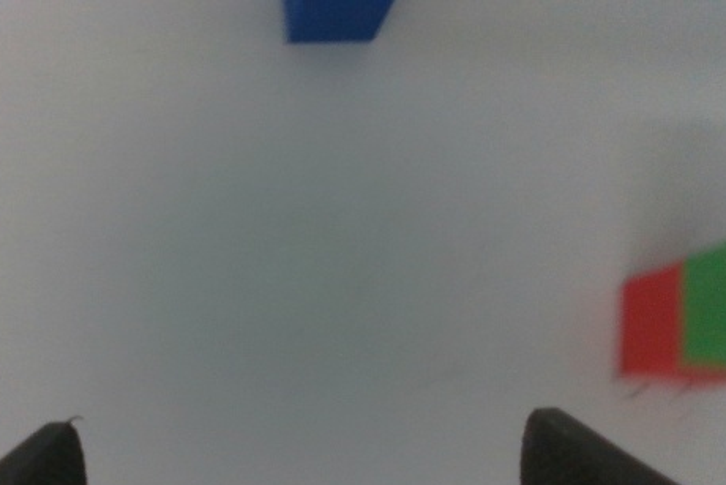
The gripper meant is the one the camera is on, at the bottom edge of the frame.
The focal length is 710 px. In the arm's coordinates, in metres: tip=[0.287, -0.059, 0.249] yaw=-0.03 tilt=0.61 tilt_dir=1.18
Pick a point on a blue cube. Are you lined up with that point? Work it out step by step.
Blue cube: at (348, 26)
Going straight down, the gripper lands at: (178, 447)
Offset right in the picture ≈ 0.085 m
Offset up in the picture ≈ 0.213 m
Picture right, in the arm's axes = (cos(yaw), sin(yaw)) = (cos(-0.03), sin(-0.03)) = (1.000, -0.030)
Picture up, in the arm's axes = (-sin(yaw), cos(yaw)) = (0.030, 1.000)
Move = offset right · picture right + offset up · picture up = 0.085 · (1.000, -0.030) + 0.213 · (0.030, 1.000) = (0.091, 0.210) m
Target = tip + move = (0.287, -0.059) + (0.091, 0.210) = (0.378, 0.151) m
Length of the move = √(0.091² + 0.210²) = 0.229 m
Lined up (within 0.02 m)? 0.229 ≥ 0.02, so no
